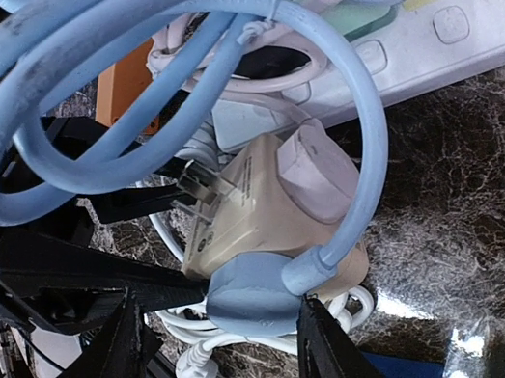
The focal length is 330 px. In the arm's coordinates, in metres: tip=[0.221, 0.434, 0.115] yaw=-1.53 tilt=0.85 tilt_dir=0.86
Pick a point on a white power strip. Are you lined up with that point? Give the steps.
White power strip: at (481, 28)
Going straight down, the gripper lands at: (245, 308)
Error right in the image ~ 0.079 m
Error up in the image ~ 0.103 m
Image right, in the arm's axes = (cos(yaw), sin(yaw)) = (cos(-1.53), sin(-1.53)) = (0.041, -0.999)
Image up, in the arm's axes = (-sin(yaw), cos(yaw)) = (0.999, 0.041)
Move = error right * image right + error up * image up = 0.079 * (0.041, -0.999) + 0.103 * (0.999, 0.041) = (0.106, -0.075) m
New position = tip + move = (0.221, 0.434) + (0.106, -0.075) = (0.327, 0.359) m
Length of the move = sqrt(0.106**2 + (-0.075)**2) = 0.130 m
Lined up (within 0.02 m)? 0.130 >= 0.02, so no
